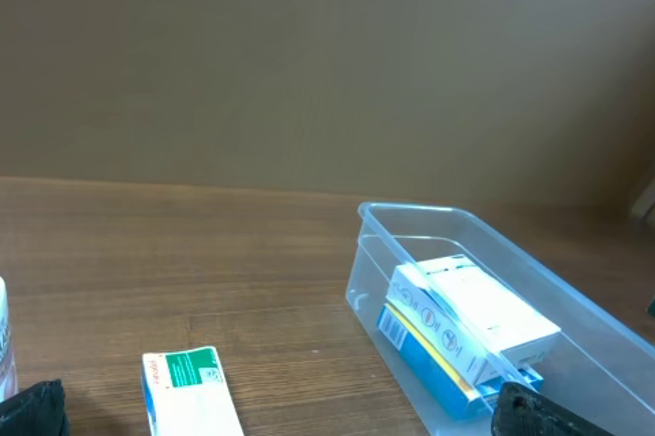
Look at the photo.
side shift to align with the box located at column 440, row 289 = right: 0.115 metres
jaw tips to the box located at column 440, row 289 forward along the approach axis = 0.205 metres
